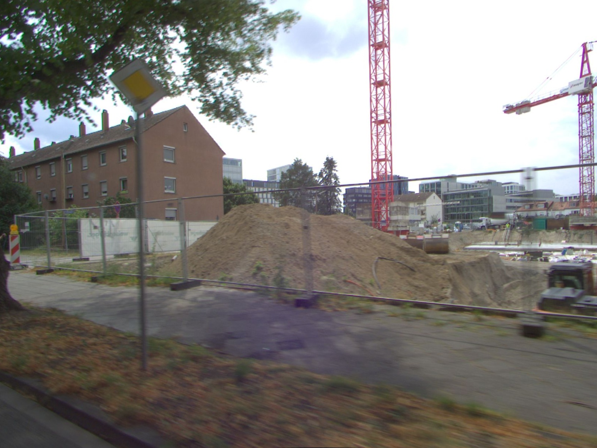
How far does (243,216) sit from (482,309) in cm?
1235

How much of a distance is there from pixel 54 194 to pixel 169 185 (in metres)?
15.0

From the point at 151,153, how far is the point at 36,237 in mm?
11276

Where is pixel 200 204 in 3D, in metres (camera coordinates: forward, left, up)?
(37.49, 9.75, 1.91)

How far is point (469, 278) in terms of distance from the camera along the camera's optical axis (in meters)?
18.6

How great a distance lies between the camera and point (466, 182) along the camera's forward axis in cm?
482

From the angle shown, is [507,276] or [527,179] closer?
[527,179]

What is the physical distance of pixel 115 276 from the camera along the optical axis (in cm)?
1038

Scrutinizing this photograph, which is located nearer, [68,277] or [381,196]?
[68,277]

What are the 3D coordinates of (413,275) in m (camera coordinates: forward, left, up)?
(16.27, -5.24, -2.23)

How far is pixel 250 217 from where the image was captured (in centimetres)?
1563

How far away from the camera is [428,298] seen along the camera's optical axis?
15.2m

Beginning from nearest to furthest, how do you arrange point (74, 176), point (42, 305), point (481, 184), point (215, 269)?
point (481, 184)
point (42, 305)
point (215, 269)
point (74, 176)

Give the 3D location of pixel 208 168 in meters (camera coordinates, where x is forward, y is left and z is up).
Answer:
(38.37, 9.22, 5.44)

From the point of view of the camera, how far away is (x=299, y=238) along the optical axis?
15317 millimetres

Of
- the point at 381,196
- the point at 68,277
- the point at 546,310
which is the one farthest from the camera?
the point at 381,196

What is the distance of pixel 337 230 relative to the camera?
56.6ft

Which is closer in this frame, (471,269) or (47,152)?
(471,269)

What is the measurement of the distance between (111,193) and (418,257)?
2961cm

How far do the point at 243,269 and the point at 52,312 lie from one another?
7.06 m

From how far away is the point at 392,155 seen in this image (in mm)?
44977

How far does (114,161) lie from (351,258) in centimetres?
2837

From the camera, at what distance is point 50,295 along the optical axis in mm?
8465
